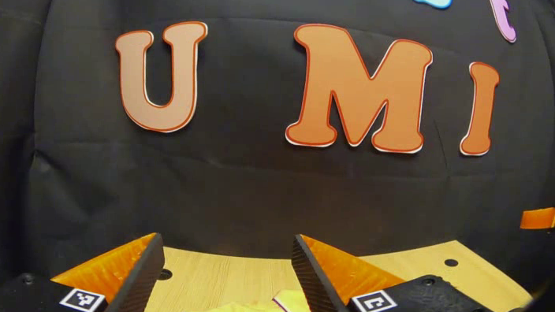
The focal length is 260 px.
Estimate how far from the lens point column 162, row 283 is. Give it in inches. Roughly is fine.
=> 19 inches
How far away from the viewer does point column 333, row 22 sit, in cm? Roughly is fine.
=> 51 centimetres
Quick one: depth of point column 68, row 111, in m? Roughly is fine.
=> 0.51 metres
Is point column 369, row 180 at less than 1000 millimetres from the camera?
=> Yep
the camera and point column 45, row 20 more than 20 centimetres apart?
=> Yep
